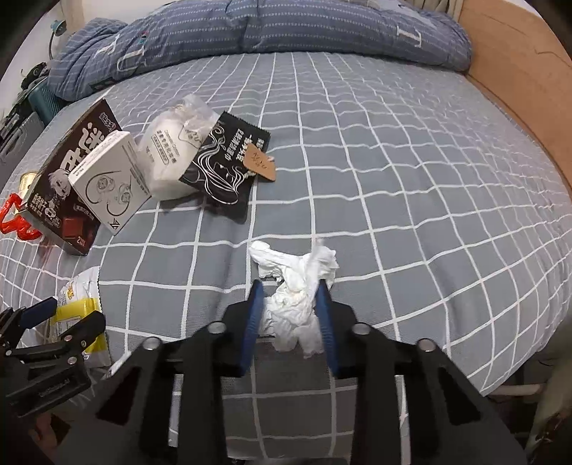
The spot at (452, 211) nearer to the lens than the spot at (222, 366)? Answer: No.
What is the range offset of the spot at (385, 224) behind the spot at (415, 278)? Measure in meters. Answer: 0.03 meters.
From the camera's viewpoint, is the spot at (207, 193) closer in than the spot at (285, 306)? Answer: No.
